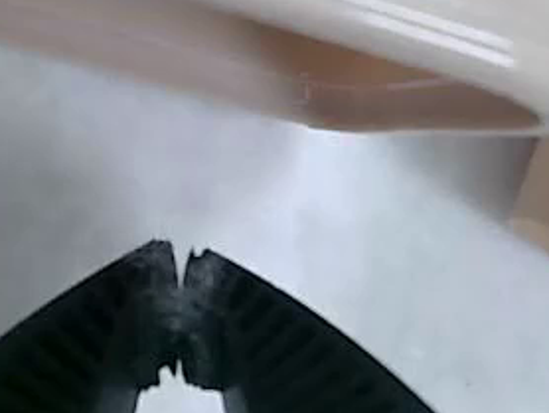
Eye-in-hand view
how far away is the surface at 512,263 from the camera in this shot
Roughly 201 millimetres.
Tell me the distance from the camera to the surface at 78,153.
Roughly 172 millimetres.
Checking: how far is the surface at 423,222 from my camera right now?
Roughly 196 millimetres.
